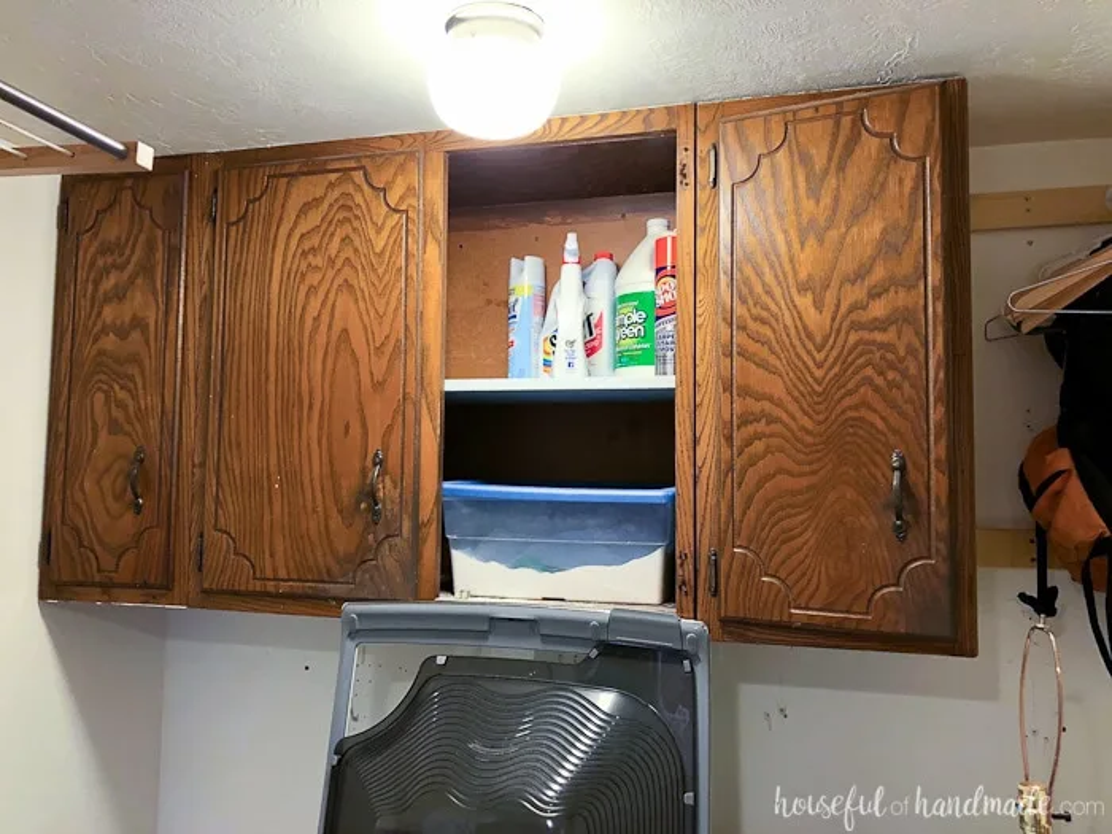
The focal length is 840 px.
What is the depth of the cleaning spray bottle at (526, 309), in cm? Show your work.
Endpoints: (527, 255), (526, 378)
True size ≈ 21.4 cm
Apparent size = √((527 − 526)² + (378 − 255)²) = 123 px
Depth = focal length × true size ÷ apparent size = 840 × 21.4 ÷ 123 = 146.1 cm
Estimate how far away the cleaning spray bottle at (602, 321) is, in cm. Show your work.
Endpoints: (601, 251), (597, 377)
True size ≈ 21.1 cm
Apparent size = √((601 − 597)² + (377 − 251)²) = 126 px
Depth = focal length × true size ÷ apparent size = 840 × 21.1 ÷ 126 = 140.7 cm
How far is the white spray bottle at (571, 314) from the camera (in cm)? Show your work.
Endpoints: (569, 232), (569, 377)
True size ≈ 24.2 cm
Apparent size = 377 − 232 = 145 px
Depth = focal length × true size ÷ apparent size = 840 × 24.2 ÷ 145 = 140.2 cm
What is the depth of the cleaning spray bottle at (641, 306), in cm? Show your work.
Endpoints: (647, 221), (632, 375)
True size ≈ 25.2 cm
Apparent size = √((647 − 632)² + (375 − 221)²) = 155 px
Depth = focal length × true size ÷ apparent size = 840 × 25.2 ÷ 155 = 136.6 cm
